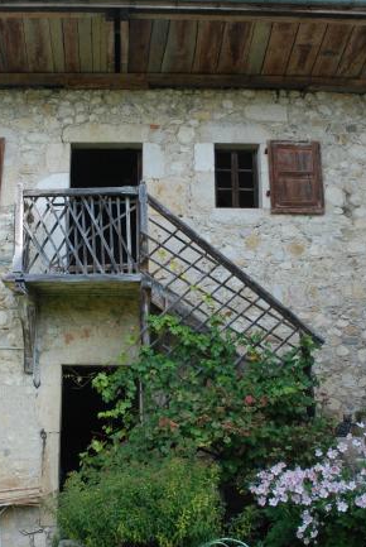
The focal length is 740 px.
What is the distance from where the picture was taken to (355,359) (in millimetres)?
8159

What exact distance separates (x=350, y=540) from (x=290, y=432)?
1.33m

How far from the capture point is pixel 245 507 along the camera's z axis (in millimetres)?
6632

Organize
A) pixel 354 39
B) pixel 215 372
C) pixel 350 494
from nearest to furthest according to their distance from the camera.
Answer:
pixel 350 494, pixel 215 372, pixel 354 39

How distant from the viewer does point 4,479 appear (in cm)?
741

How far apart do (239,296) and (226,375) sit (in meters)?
0.97

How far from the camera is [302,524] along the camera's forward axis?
553 centimetres

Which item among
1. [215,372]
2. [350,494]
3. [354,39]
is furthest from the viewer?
[354,39]

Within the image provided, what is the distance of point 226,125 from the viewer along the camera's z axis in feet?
28.3

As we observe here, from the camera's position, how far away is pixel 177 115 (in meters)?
8.59

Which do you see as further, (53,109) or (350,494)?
(53,109)

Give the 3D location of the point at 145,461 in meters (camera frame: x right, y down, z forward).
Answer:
(-0.33, 1.66, 6.52)

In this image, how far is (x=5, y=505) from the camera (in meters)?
7.27

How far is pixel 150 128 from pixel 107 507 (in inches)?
174

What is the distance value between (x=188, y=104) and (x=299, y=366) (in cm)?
337

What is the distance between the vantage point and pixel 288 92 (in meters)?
8.81

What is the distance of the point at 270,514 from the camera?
5864 millimetres

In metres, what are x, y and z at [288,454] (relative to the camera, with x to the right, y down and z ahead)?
(0.93, 1.61, 6.69)

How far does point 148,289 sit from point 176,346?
621 mm

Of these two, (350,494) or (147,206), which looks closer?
(350,494)

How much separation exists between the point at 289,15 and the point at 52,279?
12.4 feet

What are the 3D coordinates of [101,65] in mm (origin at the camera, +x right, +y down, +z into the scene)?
(-935, -2392, 8421)

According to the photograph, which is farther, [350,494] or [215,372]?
[215,372]
